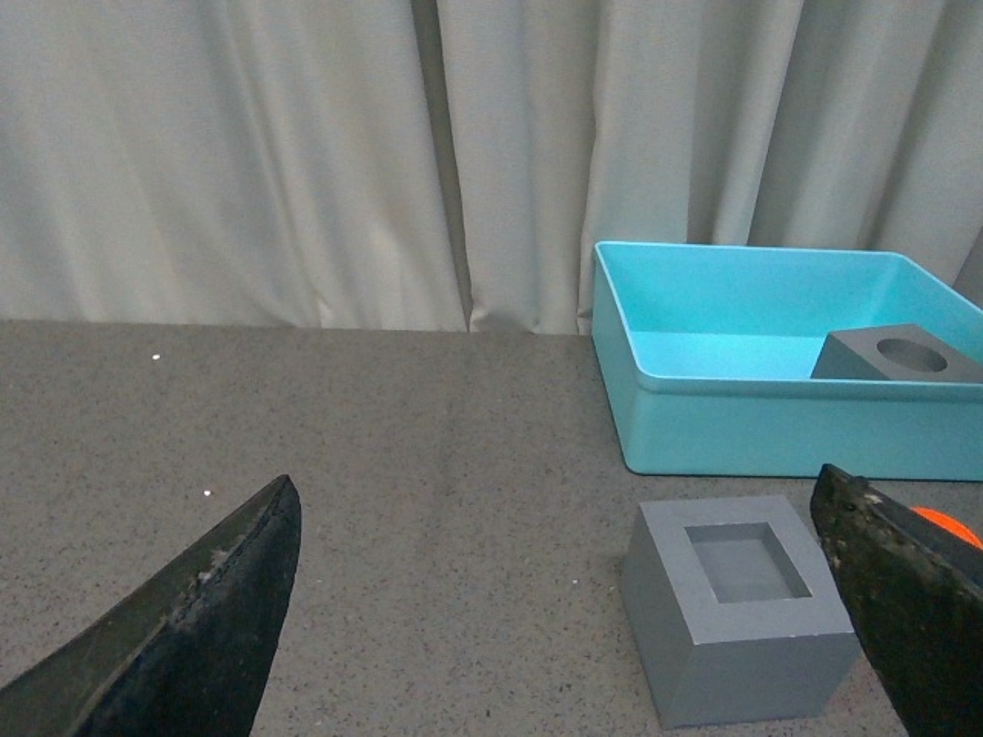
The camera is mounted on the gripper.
Report the distance the square-recess cube near (742, 628) lies ahead of the fingertips along the gripper's heading. I need it in mm. Number only. 111
Does the end effector need a leftward or rightward shift to align with the square-recess cube near (742, 628)? right
camera image wise should i go up or down to be aiming at the square-recess cube near (742, 628) down
